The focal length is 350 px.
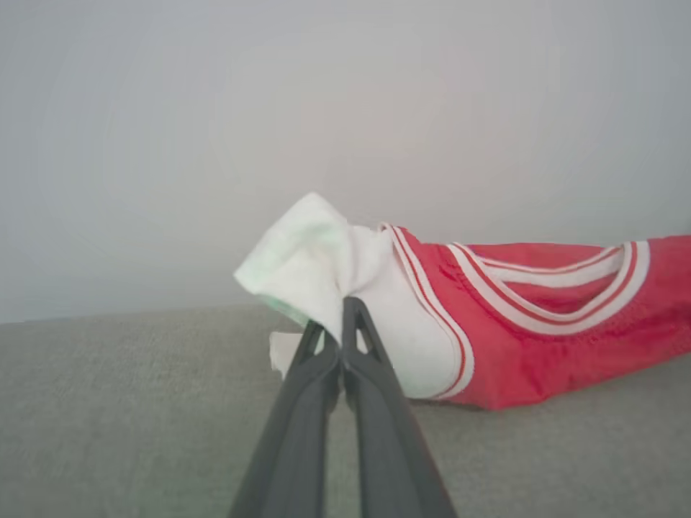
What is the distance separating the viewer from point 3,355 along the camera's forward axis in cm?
23.3

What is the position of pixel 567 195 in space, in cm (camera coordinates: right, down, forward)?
(28.2, -8.1, 44.0)

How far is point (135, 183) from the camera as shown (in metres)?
0.316

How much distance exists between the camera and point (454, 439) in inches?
7.40

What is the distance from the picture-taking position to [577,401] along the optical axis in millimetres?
208

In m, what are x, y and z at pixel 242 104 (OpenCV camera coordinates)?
(-0.088, -0.132, 0.296)

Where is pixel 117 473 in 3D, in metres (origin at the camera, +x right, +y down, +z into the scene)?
(-0.112, 0.106, 0.171)

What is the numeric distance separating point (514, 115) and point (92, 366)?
1.387 ft

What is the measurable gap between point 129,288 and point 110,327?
14.5cm

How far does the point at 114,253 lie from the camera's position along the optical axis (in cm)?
35.3

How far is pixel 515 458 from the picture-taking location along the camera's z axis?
180 millimetres

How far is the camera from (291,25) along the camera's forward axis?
26.8 cm

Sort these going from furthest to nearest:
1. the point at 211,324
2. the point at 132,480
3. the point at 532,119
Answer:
the point at 532,119
the point at 211,324
the point at 132,480

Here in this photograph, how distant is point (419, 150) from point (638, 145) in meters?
0.291

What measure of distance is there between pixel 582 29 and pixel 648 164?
228 millimetres

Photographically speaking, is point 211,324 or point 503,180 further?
point 503,180

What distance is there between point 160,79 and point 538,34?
1.096 ft

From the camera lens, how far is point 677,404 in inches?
8.13

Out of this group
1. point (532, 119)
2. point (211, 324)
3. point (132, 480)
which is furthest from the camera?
point (532, 119)

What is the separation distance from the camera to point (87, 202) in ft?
1.039

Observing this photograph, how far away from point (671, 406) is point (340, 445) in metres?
0.201

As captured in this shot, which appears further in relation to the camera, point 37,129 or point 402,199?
point 402,199

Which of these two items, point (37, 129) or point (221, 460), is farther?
point (37, 129)
